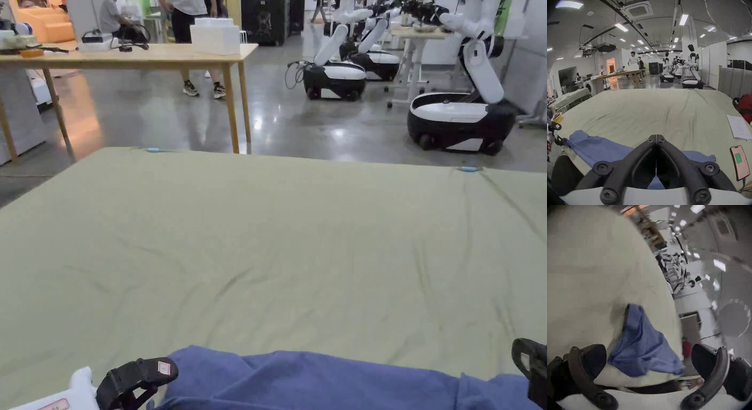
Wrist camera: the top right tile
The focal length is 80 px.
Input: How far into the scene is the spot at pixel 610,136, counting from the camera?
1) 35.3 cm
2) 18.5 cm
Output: 1
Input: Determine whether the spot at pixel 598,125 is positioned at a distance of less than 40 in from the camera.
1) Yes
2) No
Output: 1
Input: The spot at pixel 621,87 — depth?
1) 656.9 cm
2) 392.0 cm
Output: 2
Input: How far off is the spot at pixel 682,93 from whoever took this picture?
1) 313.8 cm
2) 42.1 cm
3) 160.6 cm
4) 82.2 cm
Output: 4
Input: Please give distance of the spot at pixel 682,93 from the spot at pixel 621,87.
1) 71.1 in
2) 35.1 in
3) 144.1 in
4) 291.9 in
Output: 3
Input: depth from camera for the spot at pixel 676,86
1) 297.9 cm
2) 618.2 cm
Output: 1
